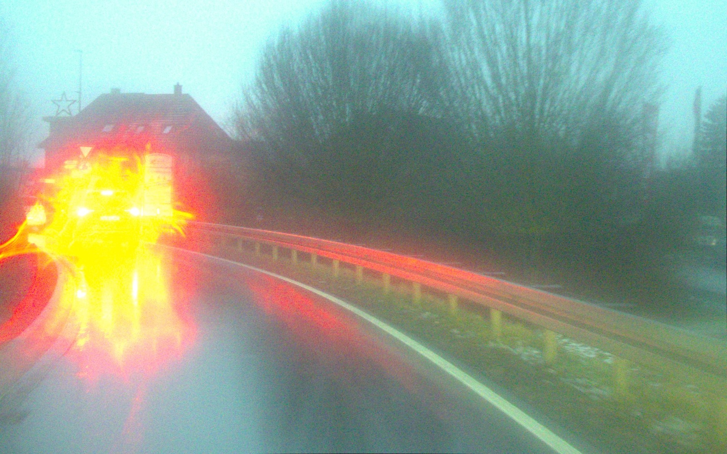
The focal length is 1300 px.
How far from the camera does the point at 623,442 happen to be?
27.2ft

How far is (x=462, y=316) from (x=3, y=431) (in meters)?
7.87

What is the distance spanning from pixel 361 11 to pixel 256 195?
33.5 ft

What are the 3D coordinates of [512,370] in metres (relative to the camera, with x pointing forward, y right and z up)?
(11.66, 1.36, -1.32)

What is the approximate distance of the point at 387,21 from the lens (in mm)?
34968

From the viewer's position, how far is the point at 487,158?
23.5 metres

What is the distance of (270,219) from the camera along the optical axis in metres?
50.9

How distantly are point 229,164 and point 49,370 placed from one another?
1251 inches

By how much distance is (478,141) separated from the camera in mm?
23275

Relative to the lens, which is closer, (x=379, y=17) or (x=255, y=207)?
(x=379, y=17)

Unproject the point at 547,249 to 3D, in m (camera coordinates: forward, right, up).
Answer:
(23.64, 3.39, -0.48)

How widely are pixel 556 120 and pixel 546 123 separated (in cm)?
177

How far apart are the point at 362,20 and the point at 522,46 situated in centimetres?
1318

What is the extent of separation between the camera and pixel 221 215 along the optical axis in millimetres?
43038

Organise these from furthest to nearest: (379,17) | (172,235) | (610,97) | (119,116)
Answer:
1. (119,116)
2. (172,235)
3. (379,17)
4. (610,97)

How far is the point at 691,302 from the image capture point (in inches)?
1484

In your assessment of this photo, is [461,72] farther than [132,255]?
No

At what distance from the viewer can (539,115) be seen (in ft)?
75.8

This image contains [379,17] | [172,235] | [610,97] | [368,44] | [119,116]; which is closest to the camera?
[610,97]

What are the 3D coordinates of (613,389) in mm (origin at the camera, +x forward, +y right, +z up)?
(10810, 2108, -1386)

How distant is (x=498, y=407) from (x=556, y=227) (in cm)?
1390

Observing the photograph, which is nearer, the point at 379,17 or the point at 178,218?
the point at 379,17

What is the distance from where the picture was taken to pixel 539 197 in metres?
23.5
